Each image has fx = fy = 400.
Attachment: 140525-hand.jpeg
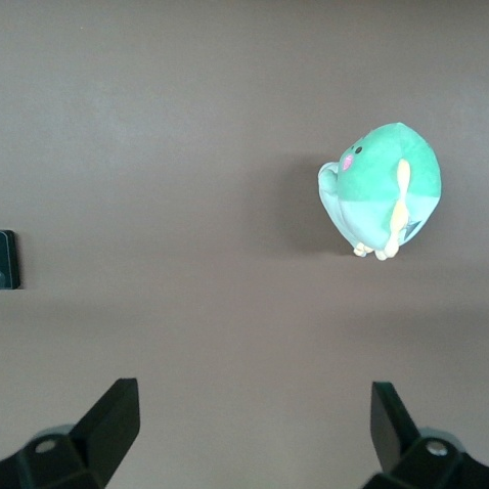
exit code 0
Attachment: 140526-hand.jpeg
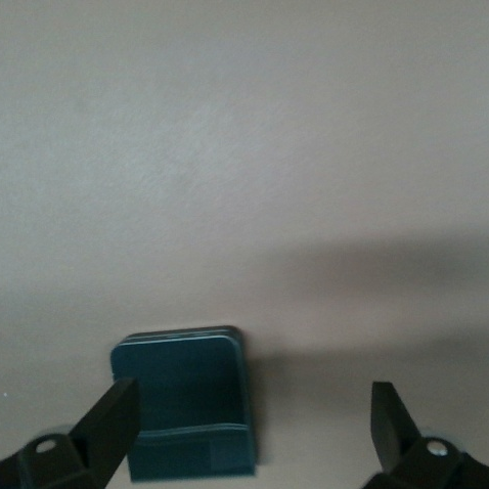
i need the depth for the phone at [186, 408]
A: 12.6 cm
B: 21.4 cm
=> B: 21.4 cm
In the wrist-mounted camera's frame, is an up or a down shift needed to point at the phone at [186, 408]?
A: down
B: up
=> A: down
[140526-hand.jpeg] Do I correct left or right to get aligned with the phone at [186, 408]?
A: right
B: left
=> B: left
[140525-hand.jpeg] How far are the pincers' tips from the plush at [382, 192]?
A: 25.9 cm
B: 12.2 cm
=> A: 25.9 cm
